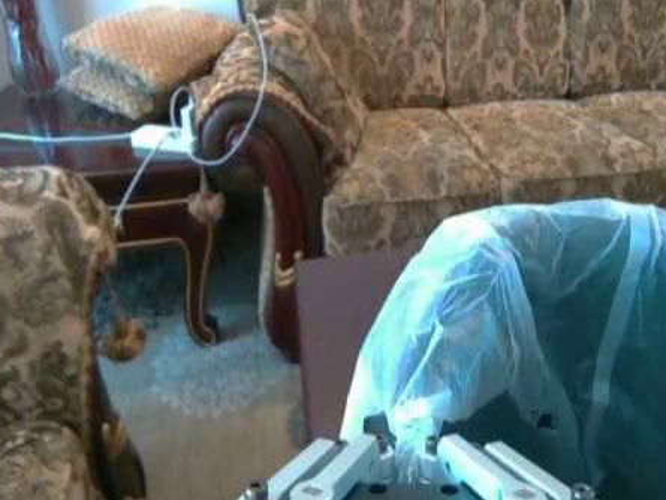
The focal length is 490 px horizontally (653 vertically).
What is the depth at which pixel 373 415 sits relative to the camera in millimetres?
213

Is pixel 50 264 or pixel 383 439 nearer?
pixel 383 439

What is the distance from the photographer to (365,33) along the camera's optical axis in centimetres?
178.8

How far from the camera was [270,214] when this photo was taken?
4.596 feet

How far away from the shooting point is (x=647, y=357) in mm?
249

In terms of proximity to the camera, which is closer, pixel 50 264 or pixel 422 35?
pixel 50 264

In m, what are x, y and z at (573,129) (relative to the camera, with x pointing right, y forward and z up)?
(0.813, 1.575, 0.305)

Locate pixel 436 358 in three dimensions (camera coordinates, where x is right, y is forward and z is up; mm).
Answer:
(46, 211, -36)

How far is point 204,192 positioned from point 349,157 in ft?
1.385

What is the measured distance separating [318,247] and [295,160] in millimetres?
196

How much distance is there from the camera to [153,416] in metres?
1.461

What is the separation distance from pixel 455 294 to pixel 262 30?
1308 millimetres

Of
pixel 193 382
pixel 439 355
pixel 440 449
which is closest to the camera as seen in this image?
pixel 440 449

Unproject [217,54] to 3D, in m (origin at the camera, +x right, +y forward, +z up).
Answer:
(-0.379, 1.680, 0.489)

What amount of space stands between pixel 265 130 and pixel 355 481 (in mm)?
1195

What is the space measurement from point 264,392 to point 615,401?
1310 millimetres

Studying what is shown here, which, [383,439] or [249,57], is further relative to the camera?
[249,57]

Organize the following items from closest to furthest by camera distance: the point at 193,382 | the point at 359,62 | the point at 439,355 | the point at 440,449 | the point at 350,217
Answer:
the point at 440,449 < the point at 439,355 < the point at 350,217 < the point at 193,382 < the point at 359,62

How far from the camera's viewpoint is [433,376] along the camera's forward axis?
20.8 centimetres

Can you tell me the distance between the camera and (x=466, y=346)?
0.700 ft

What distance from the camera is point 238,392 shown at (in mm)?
1500

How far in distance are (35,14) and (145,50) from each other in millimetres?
624

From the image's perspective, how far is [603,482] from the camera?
261 mm
